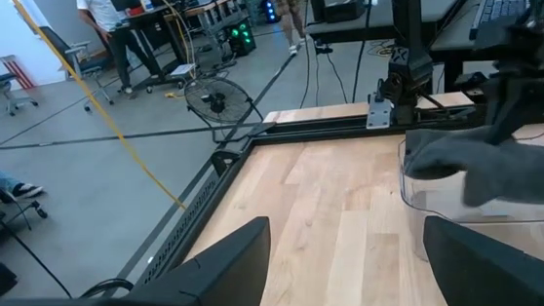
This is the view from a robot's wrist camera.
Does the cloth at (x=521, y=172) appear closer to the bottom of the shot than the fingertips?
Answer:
No.
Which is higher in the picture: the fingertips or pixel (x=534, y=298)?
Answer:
In the picture, the fingertips appear higher than pixel (x=534, y=298).
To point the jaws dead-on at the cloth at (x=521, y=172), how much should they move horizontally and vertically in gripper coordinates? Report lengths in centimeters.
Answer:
You'd move 21.9 centimeters to the right and 6.6 centimeters down.
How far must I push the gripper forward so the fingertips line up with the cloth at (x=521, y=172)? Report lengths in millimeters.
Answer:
231 millimeters or so.
